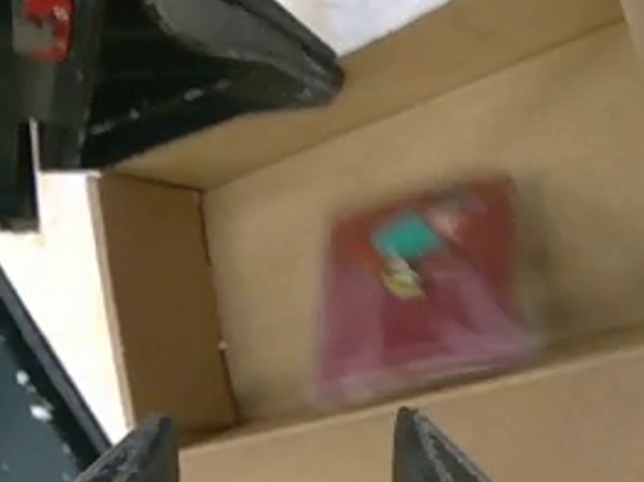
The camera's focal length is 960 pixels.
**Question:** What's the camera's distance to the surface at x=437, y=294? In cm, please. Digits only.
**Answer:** 28.9

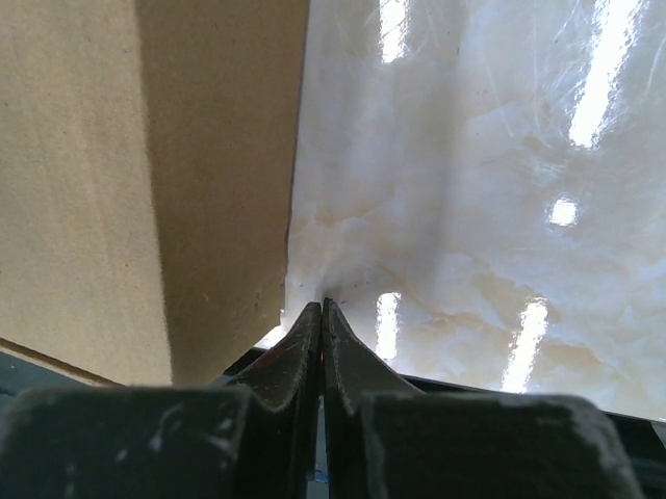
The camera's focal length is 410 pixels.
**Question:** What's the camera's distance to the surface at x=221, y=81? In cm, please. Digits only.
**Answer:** 8.9

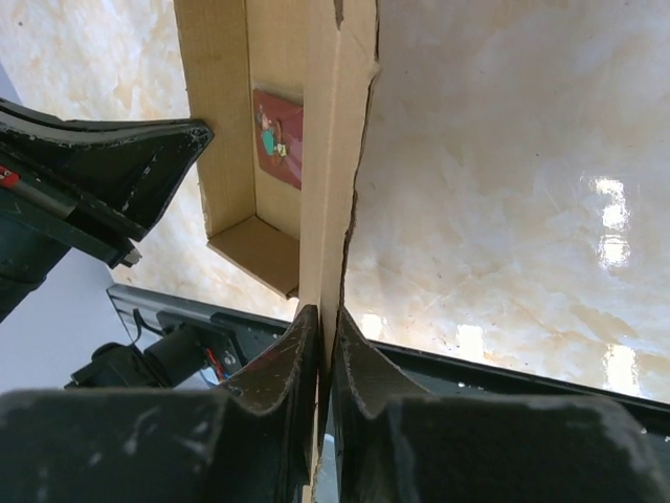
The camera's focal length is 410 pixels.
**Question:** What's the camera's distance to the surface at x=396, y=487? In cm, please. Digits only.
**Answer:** 3.4

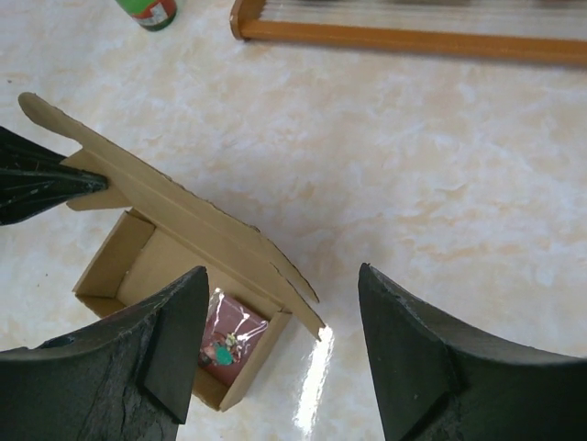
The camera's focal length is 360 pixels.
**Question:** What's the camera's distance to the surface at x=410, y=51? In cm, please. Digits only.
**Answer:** 38.7

